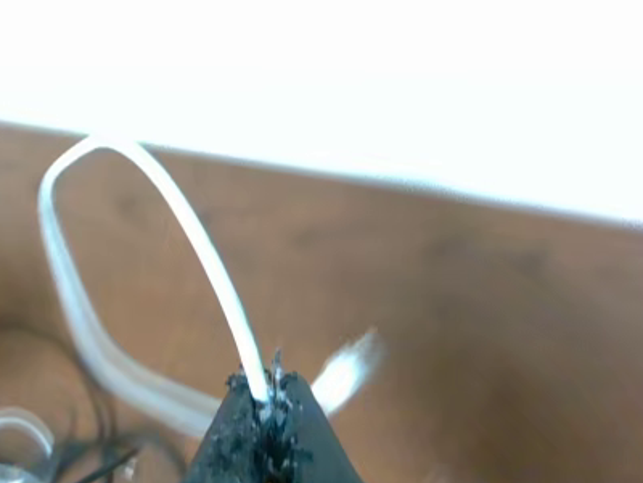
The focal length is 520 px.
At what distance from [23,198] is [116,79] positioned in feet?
0.560

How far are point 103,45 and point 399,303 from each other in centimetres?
40.9

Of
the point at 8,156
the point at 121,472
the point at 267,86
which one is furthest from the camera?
the point at 8,156

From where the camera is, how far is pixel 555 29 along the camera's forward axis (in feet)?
1.473

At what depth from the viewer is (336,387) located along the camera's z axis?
1.441ft

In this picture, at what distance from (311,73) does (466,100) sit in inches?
5.96

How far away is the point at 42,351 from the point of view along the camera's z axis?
17.25 inches

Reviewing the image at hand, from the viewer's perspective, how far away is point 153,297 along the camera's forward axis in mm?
480

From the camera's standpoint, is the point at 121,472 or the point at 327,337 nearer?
the point at 121,472

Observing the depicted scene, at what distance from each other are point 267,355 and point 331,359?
5.5 centimetres

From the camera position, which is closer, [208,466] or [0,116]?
[208,466]

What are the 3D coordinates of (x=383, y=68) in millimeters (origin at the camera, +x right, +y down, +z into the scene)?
(57, -164, 502)

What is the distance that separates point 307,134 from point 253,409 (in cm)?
51.4

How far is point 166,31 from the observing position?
51.1 cm

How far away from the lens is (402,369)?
0.453 metres

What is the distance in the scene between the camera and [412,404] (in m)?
0.435

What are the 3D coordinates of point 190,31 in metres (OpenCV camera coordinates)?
(-0.131, -0.210, 0.506)

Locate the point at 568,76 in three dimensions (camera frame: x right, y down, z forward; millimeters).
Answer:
(211, -143, 477)

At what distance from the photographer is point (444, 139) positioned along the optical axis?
21.62 inches

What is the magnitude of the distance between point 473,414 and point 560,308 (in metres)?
0.138

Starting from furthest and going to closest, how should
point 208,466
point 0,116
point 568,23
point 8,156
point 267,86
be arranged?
point 0,116
point 8,156
point 267,86
point 568,23
point 208,466

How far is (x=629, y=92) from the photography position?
0.478 meters

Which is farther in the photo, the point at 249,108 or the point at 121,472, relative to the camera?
the point at 249,108
